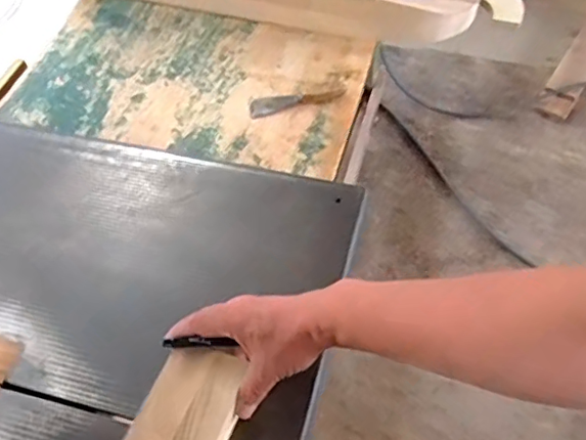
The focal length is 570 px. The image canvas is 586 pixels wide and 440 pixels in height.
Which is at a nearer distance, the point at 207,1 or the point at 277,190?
the point at 277,190

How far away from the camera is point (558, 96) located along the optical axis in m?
2.071

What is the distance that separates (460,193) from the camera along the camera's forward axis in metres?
1.829

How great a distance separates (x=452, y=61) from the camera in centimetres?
221.0

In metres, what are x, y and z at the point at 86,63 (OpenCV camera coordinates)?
(-0.379, -0.286, 1.041)

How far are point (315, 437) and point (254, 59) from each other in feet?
2.875

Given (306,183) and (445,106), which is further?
(445,106)

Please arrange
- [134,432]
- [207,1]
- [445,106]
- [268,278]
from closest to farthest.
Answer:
1. [134,432]
2. [268,278]
3. [207,1]
4. [445,106]

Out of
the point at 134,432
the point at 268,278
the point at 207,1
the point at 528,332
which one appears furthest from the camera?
the point at 207,1

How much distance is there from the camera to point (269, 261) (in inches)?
26.37

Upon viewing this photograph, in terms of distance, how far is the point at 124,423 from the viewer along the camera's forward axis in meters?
0.535

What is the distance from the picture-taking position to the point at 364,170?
188.3 cm

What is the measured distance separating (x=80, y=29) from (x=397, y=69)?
1.228 metres

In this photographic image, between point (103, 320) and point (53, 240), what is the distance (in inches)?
4.60

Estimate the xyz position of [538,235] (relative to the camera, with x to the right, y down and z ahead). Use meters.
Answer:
(0.754, 0.049, 1.755)

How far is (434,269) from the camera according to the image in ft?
5.318

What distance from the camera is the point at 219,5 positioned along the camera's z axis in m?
1.116

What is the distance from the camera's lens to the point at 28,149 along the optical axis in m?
0.744

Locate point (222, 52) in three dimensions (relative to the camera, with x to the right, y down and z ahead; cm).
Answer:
(-13.0, -30.9, 105.2)

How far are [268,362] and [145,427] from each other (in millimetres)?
122

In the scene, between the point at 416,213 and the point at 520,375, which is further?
the point at 416,213

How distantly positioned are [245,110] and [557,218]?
1.251 meters

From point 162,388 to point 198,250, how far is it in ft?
0.656
